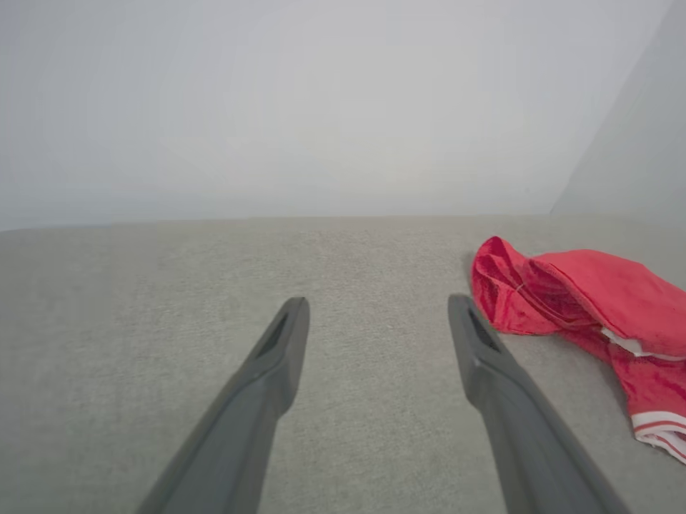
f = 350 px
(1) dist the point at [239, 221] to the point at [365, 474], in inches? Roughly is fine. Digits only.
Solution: 12
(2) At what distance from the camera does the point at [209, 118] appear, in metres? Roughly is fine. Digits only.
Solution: 0.47
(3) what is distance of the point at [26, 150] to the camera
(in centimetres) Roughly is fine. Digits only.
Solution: 45
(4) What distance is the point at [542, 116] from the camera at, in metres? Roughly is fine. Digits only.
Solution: 0.59
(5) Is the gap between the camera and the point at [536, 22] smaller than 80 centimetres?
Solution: Yes.
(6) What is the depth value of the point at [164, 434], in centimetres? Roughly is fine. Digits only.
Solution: 23
